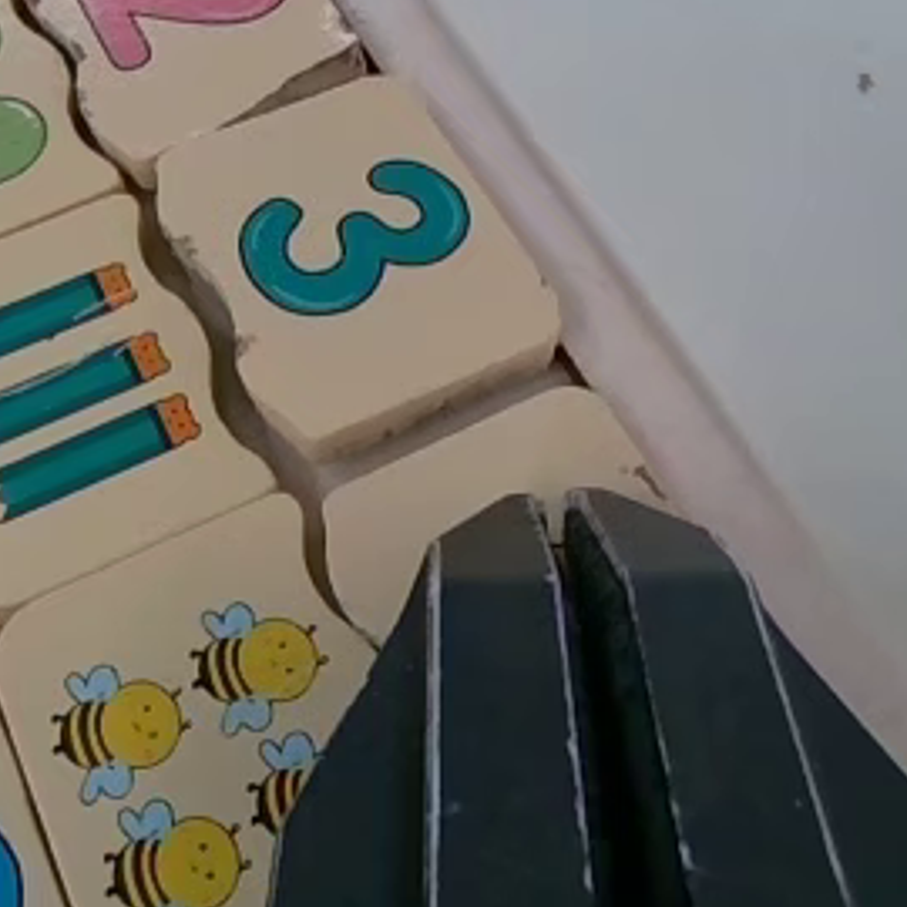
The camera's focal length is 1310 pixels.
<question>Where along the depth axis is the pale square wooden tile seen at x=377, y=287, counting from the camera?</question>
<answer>11.5 centimeters</answer>
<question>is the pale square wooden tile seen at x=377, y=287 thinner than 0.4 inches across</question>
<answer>No</answer>
